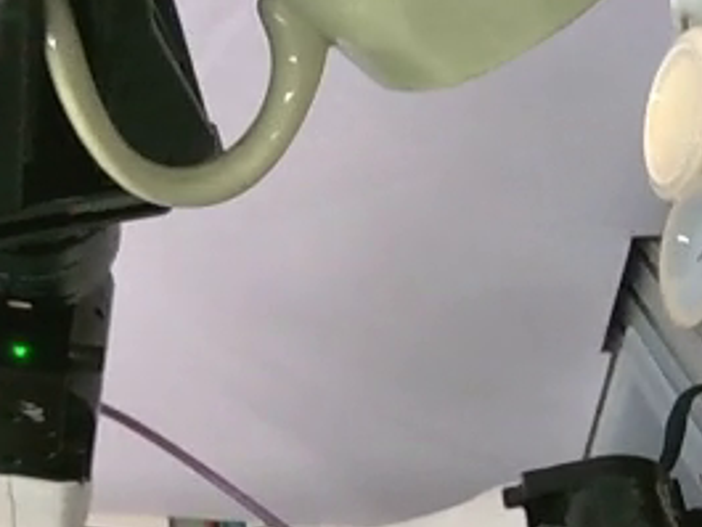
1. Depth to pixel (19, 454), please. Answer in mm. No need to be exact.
Estimated at 347 millimetres.
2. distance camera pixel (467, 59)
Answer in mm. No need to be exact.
Approximately 155 millimetres.
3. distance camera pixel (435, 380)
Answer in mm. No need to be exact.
The camera is 820 millimetres from pixel (435, 380).
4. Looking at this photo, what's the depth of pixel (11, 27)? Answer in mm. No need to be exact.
Somewhere near 155 millimetres.
